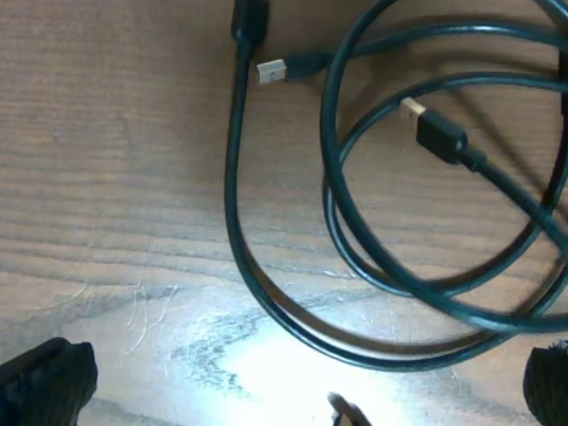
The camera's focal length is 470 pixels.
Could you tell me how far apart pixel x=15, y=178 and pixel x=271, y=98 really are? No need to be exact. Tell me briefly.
Taking depth into account, pixel x=15, y=178 and pixel x=271, y=98 are 13 centimeters apart.
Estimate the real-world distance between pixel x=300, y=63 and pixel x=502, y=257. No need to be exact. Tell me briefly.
The 3D distance between pixel x=300, y=63 and pixel x=502, y=257 comes to 14 centimeters.
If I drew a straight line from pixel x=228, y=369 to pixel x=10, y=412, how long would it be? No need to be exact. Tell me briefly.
Taking depth into account, pixel x=228, y=369 and pixel x=10, y=412 are 17 centimeters apart.
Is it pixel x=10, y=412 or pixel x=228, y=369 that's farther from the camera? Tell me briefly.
Between pixel x=228, y=369 and pixel x=10, y=412, the one that lies farther from the camera is pixel x=228, y=369.
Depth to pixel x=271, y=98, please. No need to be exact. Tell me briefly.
The camera is separated from pixel x=271, y=98 by 22 centimeters.
